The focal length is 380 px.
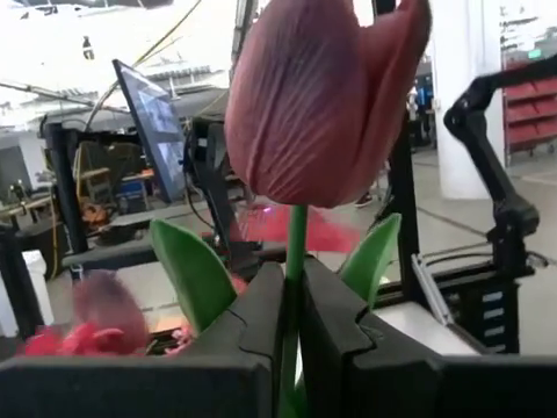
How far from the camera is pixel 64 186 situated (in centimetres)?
106.6

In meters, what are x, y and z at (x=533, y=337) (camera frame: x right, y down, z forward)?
(1.387, 0.703, 2.135)

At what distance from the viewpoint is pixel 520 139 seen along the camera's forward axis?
574.4 cm

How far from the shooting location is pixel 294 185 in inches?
3.69

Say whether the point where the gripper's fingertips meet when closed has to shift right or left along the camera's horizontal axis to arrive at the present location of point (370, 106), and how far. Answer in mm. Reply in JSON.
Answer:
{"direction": "right", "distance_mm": 19}

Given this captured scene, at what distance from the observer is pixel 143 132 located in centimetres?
103.9

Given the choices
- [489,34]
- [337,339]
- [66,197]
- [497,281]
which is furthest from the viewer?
[489,34]

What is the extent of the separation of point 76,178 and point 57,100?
3946mm

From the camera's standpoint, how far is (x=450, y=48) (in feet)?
13.621

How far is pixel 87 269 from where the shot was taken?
3.531 ft

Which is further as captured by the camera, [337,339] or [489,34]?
[489,34]

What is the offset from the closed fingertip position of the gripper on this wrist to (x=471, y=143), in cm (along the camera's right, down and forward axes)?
(44.4, -17.2, 79.3)

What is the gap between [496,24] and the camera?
4.008m

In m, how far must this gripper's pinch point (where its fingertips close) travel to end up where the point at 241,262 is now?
0.635

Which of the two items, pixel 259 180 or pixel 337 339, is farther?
pixel 259 180

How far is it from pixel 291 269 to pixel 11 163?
17.636 feet

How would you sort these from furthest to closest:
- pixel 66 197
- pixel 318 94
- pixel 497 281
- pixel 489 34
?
pixel 489 34 > pixel 66 197 > pixel 497 281 > pixel 318 94

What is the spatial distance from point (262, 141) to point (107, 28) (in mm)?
4512

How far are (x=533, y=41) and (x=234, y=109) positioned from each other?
5.772 m

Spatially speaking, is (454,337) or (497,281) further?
(497,281)

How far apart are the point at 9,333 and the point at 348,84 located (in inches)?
141.61

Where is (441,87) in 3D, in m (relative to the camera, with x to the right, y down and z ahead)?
(1.822, -1.363, 4.363)

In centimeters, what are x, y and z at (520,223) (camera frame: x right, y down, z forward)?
(52.4, 3.2, 85.1)

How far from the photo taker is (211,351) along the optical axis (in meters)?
0.058

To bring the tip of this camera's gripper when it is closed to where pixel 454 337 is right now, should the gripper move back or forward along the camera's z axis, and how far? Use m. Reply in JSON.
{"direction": "forward", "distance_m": 0.593}

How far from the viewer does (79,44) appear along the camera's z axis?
12.492 feet

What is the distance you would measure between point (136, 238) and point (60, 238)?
10.315ft
